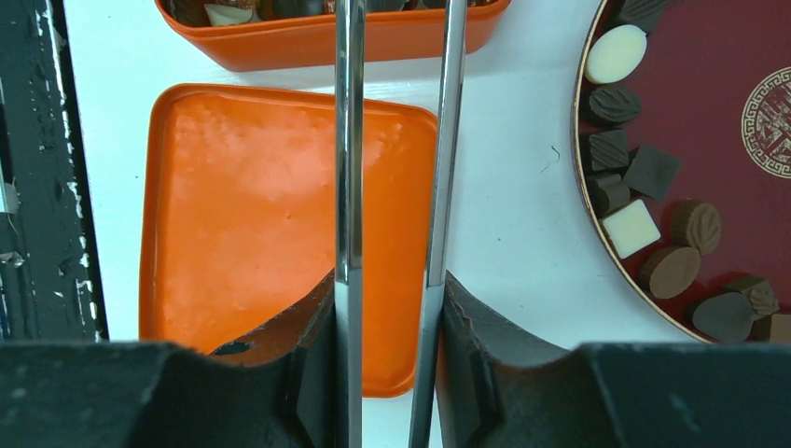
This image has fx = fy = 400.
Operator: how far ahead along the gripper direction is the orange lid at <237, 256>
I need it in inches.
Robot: That'd be 2.7in.
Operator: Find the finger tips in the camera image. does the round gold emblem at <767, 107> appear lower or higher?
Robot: In the camera image, the round gold emblem at <767, 107> appears higher than the finger tips.
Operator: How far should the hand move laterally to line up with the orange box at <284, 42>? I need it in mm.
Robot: Best guess: 58mm left.
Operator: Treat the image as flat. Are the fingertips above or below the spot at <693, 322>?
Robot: The fingertips appear above the spot at <693, 322> in the image.
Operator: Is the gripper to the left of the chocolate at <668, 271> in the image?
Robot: yep
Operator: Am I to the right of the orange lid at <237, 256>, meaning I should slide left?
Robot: yep
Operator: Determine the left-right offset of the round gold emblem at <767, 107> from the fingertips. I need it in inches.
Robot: Around 9.3in right.
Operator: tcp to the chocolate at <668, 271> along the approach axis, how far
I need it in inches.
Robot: The chocolate at <668, 271>: 2.0in.
